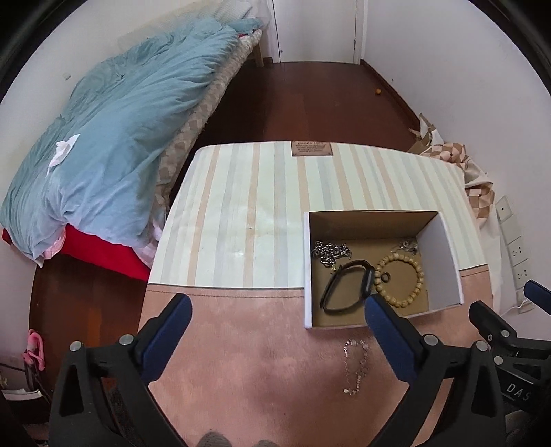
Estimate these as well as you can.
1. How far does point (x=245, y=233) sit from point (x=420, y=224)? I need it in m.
0.246
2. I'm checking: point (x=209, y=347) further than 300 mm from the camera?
No
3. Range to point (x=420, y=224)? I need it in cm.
23.6
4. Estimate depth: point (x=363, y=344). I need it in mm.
217
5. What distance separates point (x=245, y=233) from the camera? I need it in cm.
30.0
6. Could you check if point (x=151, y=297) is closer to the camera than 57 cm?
Yes
